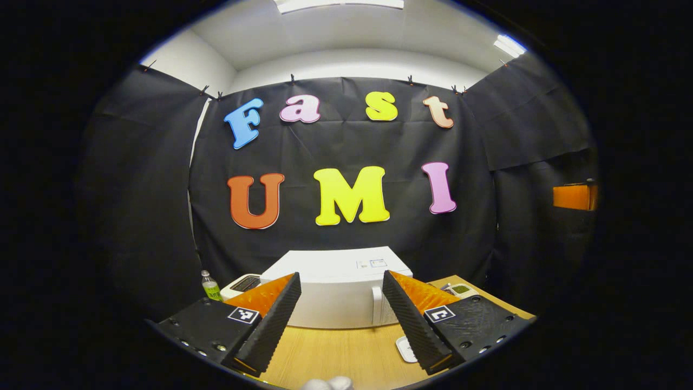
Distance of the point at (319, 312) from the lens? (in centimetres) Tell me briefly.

Close to 34.9 centimeters.

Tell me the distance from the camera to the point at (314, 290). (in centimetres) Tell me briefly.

Around 34.9 centimeters.

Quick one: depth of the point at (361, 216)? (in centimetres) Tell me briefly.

76.0 centimeters.

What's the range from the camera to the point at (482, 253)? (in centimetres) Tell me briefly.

About 70.2 centimeters from the camera.

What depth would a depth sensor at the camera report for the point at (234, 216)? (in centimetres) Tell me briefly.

The point at (234, 216) sits about 69.0 centimeters away.

